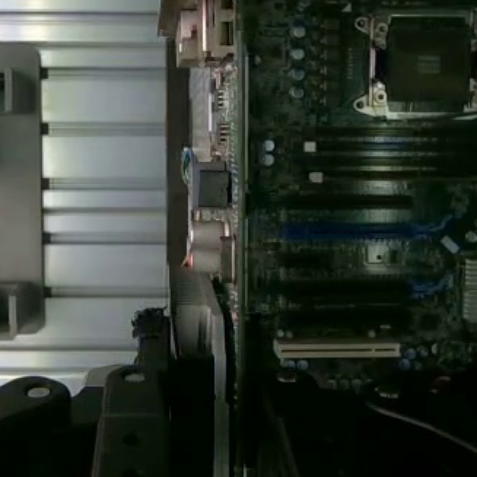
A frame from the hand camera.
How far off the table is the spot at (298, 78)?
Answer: 2.1 cm.
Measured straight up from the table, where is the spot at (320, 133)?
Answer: 1.6 cm.
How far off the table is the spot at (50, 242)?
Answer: 0.0 cm.
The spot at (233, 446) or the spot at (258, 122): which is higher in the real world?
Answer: The spot at (233, 446).
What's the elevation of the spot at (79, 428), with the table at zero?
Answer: 31.7 cm.
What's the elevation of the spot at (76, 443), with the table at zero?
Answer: 31.7 cm.
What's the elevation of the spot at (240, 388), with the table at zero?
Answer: 29.9 cm.
